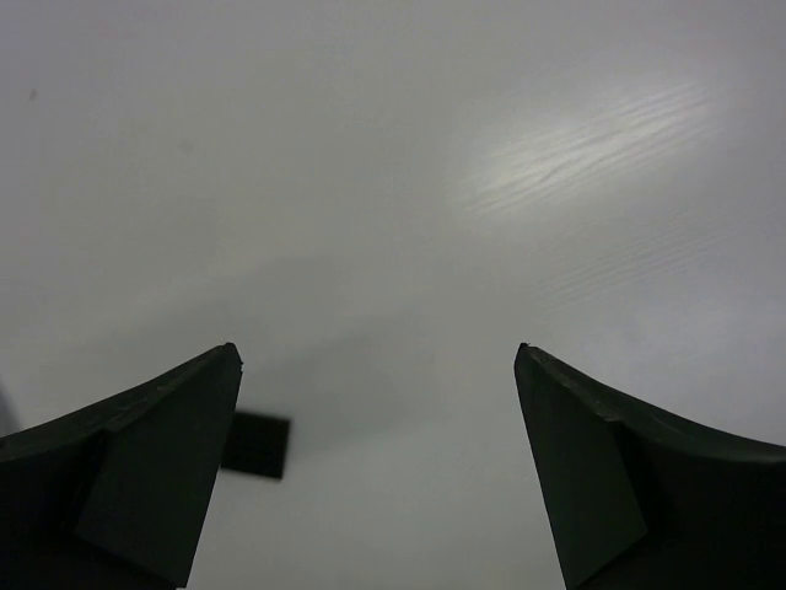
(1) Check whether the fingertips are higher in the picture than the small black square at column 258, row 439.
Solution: Yes.
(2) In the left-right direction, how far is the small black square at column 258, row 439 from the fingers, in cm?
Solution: Roughly 9 centimetres to the left.
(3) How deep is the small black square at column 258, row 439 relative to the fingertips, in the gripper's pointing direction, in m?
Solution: 0.06 metres from the fingertips.
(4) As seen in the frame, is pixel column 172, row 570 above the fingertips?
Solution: No.
